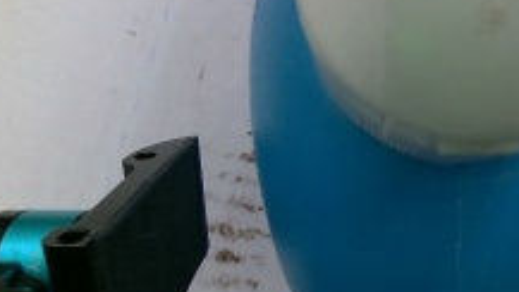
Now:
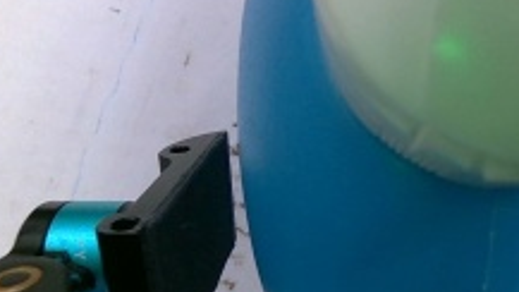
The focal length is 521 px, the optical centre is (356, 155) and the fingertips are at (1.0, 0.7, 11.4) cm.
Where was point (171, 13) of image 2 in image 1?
[183, 32]
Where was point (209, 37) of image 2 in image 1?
[221, 52]
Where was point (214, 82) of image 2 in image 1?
[227, 94]
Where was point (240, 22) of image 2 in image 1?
[249, 37]
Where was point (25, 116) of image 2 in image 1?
[55, 136]
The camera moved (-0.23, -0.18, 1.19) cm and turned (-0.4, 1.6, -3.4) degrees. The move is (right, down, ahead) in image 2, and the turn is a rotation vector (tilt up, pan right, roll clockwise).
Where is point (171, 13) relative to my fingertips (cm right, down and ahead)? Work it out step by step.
Match in image 1: (183, 32)
Lens distortion: small
Without the rotation = (183, 32) rotated by (0.4, -1.6, 3.4) degrees = (174, 16)
Shift in x = 174 - 171 = 3 px, too small to triangulate
Estimated depth ≈ 22.8 cm
Right of the camera = (x - centre x) × depth / focal length = (171 - 356) × 22.8 / 521 = -8.1 cm
Down from the camera = (y - centre y) × depth / focal length = (13 - 155) × 22.8 / 521 = -6.2 cm
Offset = (right, down, depth) - fingertips = (-8.1, -6.2, 22.8) - (1.0, 0.7, 11.4) = (-9.1, -6.9, 11.4) cm
Between the fingers? no
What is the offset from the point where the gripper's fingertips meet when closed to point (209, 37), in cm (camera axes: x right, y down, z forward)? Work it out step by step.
Match in image 1: (221, 52)
Lens distortion: small
Without the rotation = (221, 52) rotated by (0.4, -1.6, 3.4) degrees = (212, 39)
Shift in x = 212 - 209 = 3 px, too small to triangulate
Estimated depth ≈ 22.7 cm
Right of the camera = (x - centre x) × depth / focal length = (209 - 356) × 22.7 / 521 = -6.4 cm
Down from the camera = (y - centre y) × depth / focal length = (37 - 155) × 22.7 / 521 = -5.1 cm
Offset = (right, down, depth) - fingertips = (-6.4, -5.1, 22.7) - (1.0, 0.7, 11.4) = (-7.4, -5.8, 11.3) cm
Between the fingers? no
